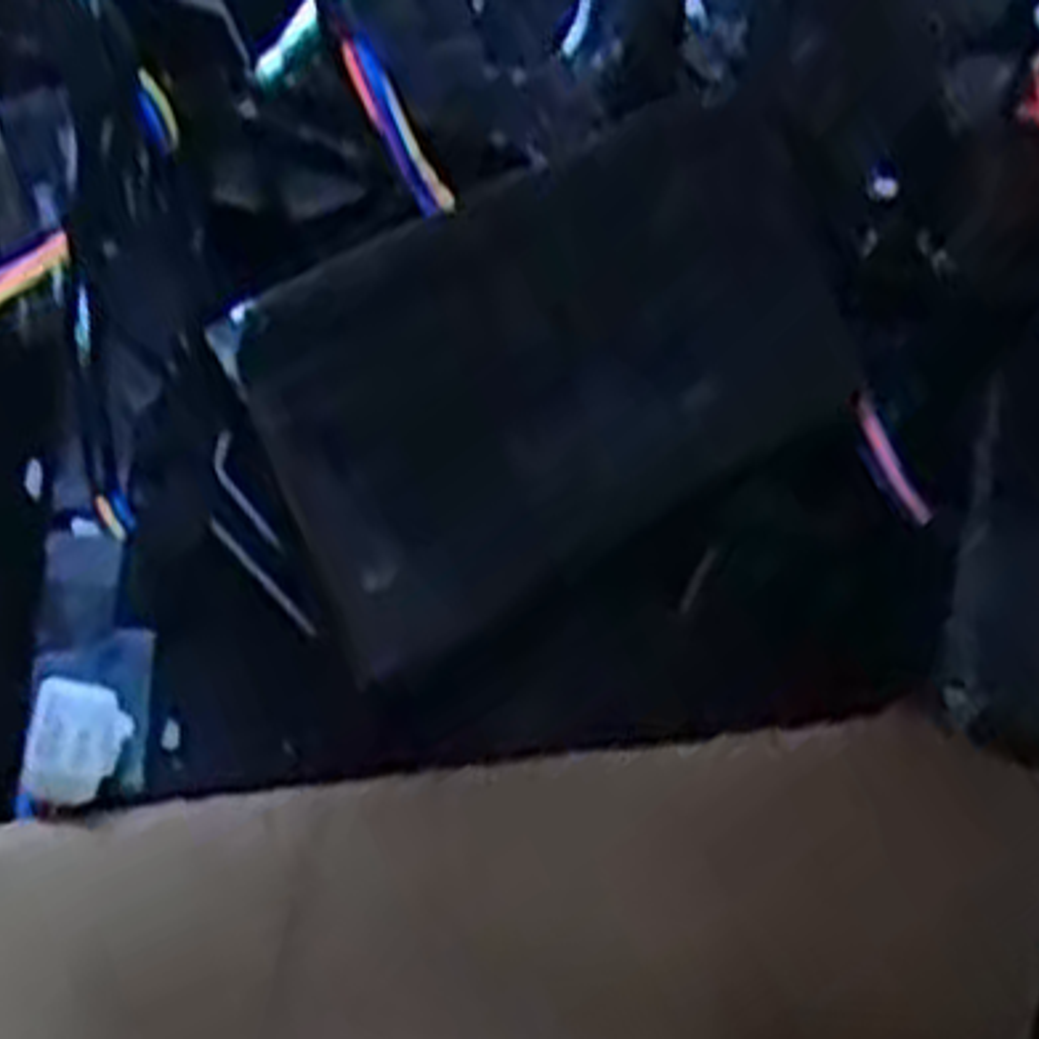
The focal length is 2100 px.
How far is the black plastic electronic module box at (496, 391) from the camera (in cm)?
48.6
